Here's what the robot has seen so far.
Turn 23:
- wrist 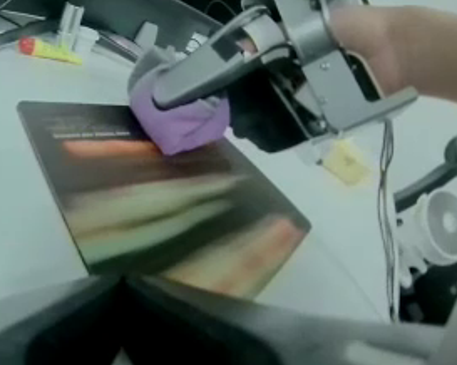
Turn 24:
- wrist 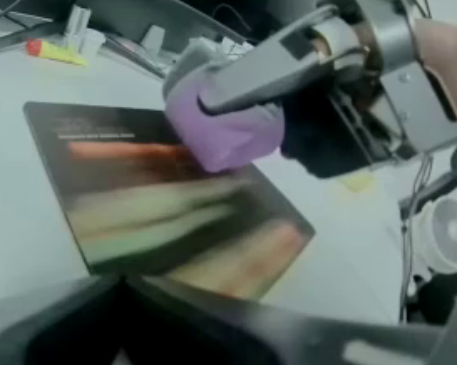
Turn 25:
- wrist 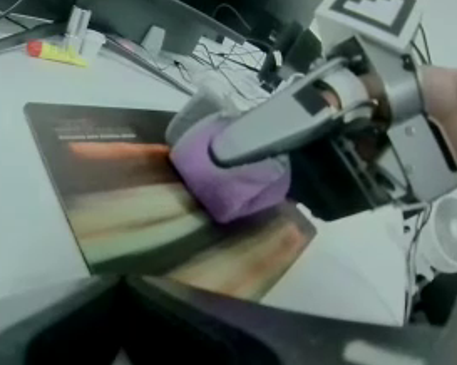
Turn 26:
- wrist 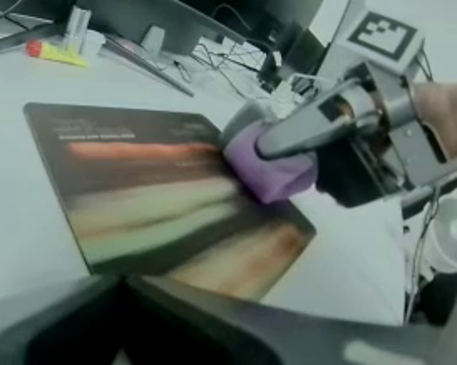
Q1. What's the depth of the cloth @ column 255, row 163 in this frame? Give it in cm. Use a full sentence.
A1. The distance between the lens and the cloth @ column 255, row 163 is 24.8 cm.

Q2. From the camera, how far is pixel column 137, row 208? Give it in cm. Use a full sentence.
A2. The distance from the camera to pixel column 137, row 208 is 15.2 cm.

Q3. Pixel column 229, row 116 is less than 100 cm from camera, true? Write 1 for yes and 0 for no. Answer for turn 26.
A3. 1

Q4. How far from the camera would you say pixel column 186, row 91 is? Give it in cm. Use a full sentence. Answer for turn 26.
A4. In camera coordinates, pixel column 186, row 91 has a depth of 37.5 cm.

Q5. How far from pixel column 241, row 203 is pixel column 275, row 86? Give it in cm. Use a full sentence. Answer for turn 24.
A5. Pixel column 241, row 203 lies at a distance from pixel column 275, row 86 of about 11.2 cm.

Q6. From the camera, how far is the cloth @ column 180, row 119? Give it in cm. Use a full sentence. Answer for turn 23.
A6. Looking through the camera, the cloth @ column 180, row 119 is about 19.7 cm away.

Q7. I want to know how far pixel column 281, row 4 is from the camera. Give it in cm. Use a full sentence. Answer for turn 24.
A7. The distance between the lens and pixel column 281, row 4 is 88.0 cm.

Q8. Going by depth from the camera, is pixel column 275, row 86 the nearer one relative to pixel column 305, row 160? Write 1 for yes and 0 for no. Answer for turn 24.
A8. 1

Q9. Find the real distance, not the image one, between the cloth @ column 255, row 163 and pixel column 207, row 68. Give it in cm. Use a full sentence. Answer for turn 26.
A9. Going straight from the cloth @ column 255, row 163 to pixel column 207, row 68 covers 45.5 cm.

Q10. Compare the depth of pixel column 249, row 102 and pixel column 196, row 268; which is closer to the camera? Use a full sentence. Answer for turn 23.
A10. Comparing how far pixel column 249, row 102 and pixel column 196, row 268 are from the camera, the nearer is pixel column 196, row 268.

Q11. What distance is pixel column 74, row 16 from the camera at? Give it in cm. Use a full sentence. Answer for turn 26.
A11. From the lens, pixel column 74, row 16 is about 22.2 cm away.

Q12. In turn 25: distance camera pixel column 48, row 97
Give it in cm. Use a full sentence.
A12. The distance between the camera and pixel column 48, row 97 comes out to 16.7 cm.

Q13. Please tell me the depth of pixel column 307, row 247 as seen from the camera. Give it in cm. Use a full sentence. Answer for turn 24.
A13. By my estimate, pixel column 307, row 247 is 26.1 cm from the camera.

